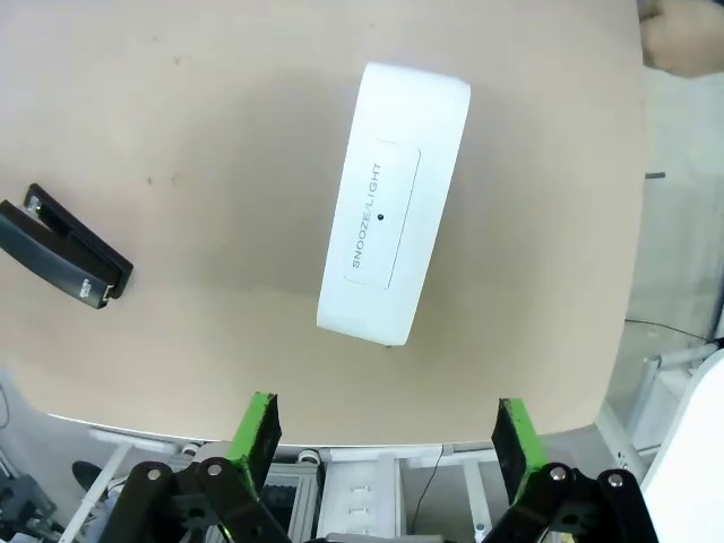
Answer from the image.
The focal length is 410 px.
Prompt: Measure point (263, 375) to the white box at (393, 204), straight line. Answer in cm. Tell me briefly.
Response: Straight-line distance, point (263, 375) to the white box at (393, 204): 18.1 centimeters.

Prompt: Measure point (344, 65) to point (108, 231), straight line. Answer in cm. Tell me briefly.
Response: Straight-line distance, point (344, 65) to point (108, 231): 20.3 centimeters.

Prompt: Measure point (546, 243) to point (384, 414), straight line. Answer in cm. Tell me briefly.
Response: Straight-line distance, point (546, 243) to point (384, 414): 17.3 centimeters.

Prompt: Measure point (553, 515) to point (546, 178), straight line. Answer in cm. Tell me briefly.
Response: Straight-line distance, point (553, 515) to point (546, 178): 20.2 centimeters.

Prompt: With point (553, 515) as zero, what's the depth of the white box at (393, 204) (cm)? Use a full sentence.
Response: The depth of the white box at (393, 204) minus the depth of point (553, 515) comes out to 8.8 centimeters.

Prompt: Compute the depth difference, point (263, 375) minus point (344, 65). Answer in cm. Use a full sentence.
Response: Point (263, 375) sits deeper in the scene than point (344, 65), by 7.9 centimeters.

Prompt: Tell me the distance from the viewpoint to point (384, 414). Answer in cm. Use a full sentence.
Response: In camera coordinates, point (384, 414) has a depth of 30.2 centimeters.

